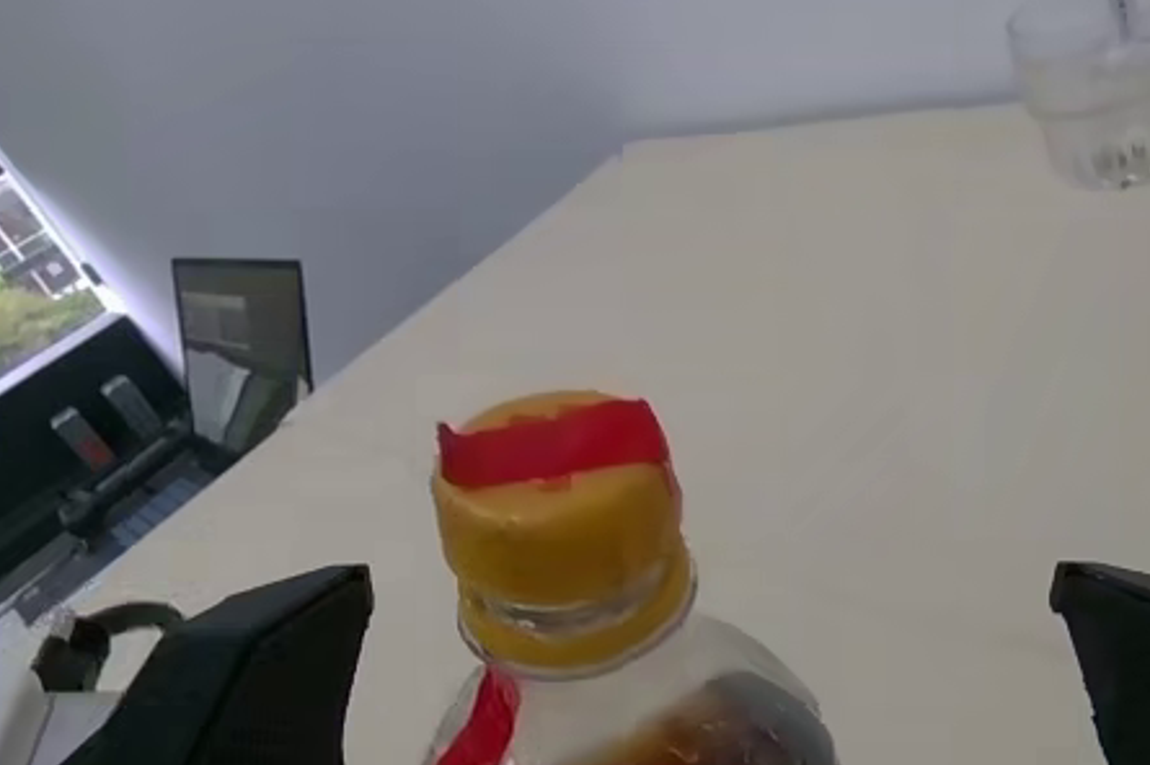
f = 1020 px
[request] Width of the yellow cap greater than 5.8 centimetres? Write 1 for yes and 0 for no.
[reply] 0
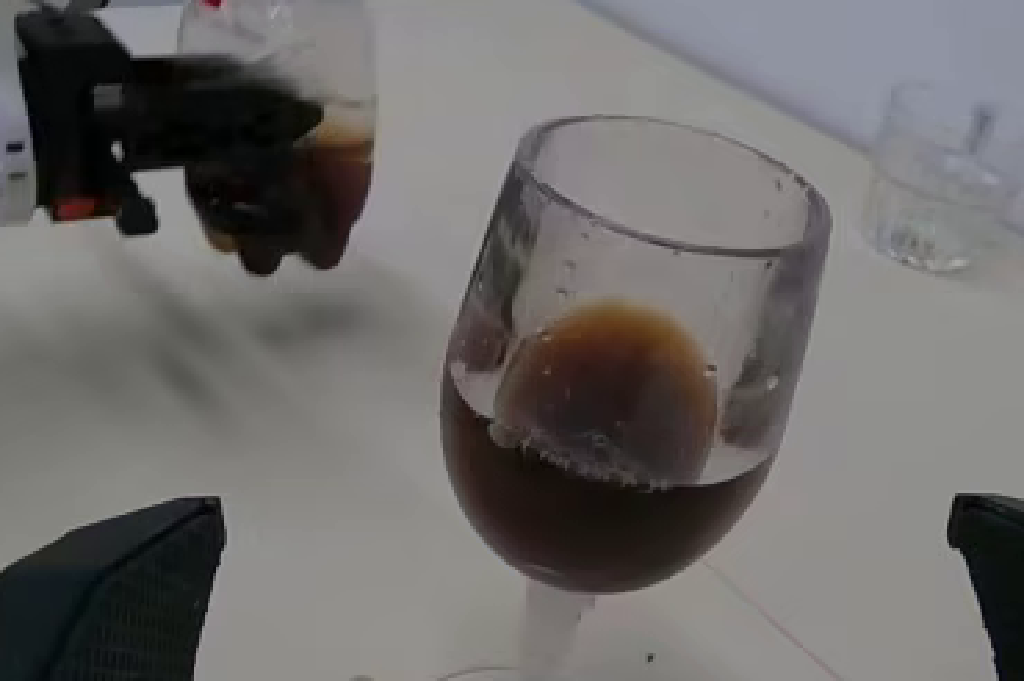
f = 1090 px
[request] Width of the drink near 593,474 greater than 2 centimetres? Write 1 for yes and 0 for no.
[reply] 1
